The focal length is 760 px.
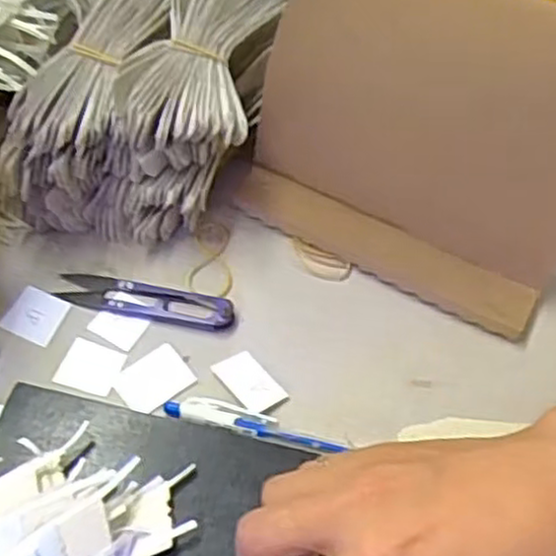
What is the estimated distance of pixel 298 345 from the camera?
16.24 inches

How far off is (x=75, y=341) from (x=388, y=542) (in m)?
0.212

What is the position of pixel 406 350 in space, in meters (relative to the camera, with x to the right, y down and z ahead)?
(0.070, 0.040, 0.414)

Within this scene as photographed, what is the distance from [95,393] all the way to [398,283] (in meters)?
0.180

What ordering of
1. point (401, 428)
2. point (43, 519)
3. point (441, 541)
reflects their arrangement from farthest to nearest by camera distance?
1. point (401, 428)
2. point (43, 519)
3. point (441, 541)

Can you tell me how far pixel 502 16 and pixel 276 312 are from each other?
19.2 centimetres

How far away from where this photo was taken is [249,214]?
458 millimetres

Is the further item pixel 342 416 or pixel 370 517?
pixel 342 416

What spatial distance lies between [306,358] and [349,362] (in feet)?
0.077

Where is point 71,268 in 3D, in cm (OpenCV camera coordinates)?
(-11.9, -0.5, 43.0)

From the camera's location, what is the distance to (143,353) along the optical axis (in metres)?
0.400

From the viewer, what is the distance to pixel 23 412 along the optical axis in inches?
13.87

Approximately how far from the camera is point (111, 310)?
413 millimetres

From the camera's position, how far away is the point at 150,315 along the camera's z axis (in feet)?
1.352

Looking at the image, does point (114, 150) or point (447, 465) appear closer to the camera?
point (447, 465)

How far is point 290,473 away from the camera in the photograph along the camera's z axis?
307 mm

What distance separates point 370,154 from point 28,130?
0.616 ft

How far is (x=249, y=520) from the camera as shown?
28.3 centimetres

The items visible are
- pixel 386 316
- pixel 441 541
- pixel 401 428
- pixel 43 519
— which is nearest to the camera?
pixel 441 541

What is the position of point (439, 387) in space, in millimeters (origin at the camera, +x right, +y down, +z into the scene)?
(85, 58, 401)

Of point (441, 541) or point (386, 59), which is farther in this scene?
point (386, 59)

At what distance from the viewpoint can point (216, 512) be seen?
33.1 centimetres

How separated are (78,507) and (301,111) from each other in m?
0.253
